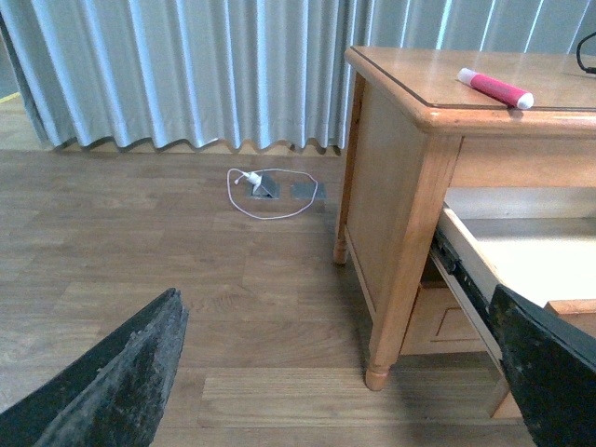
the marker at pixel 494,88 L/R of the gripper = right
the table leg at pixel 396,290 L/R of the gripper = right
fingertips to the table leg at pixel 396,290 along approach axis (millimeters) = 321
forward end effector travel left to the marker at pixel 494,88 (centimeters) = 33.2
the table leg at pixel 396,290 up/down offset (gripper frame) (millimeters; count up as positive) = -258
